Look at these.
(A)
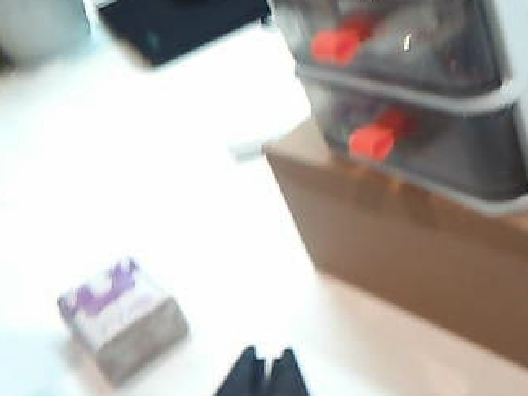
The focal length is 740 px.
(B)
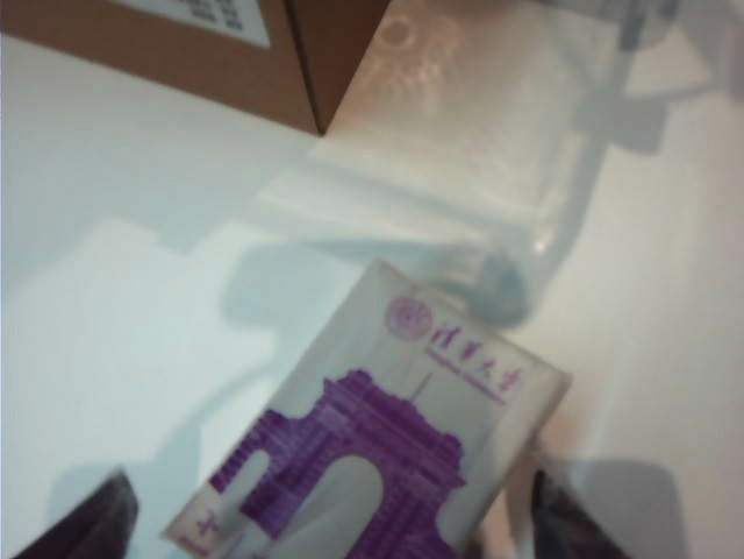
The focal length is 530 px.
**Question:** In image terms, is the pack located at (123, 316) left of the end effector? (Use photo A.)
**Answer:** yes

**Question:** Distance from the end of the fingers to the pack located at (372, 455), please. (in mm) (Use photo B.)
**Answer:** about 11 mm

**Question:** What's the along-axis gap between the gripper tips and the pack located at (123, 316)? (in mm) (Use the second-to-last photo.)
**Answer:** about 225 mm

